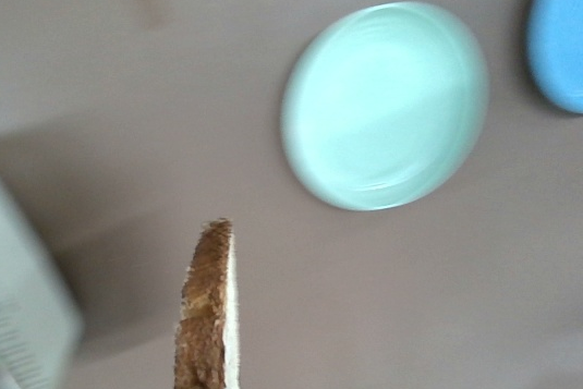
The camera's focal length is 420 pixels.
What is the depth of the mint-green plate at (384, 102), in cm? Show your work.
Real span ≈ 23.3 cm
Edge pixels: (280, 123), (488, 89)
Span in the image = √((488 - 280)² + (123 - 89)²) = 211 px
Depth = focal length × real span / span in the image = 420 × 23.3 / 211 = 46.4 cm
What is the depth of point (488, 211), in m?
0.516
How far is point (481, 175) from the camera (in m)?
0.495
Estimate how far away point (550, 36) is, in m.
0.429
